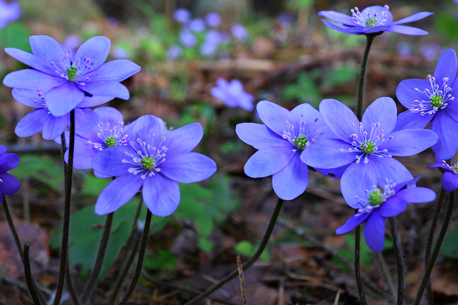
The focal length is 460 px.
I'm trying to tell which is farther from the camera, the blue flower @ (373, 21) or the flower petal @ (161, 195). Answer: I think the blue flower.
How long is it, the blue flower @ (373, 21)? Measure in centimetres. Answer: About 2.9 cm, I think.
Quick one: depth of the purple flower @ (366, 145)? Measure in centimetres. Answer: 10.4 cm from the camera.
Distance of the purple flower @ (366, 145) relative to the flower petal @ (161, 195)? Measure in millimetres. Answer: Looks like 47 mm.
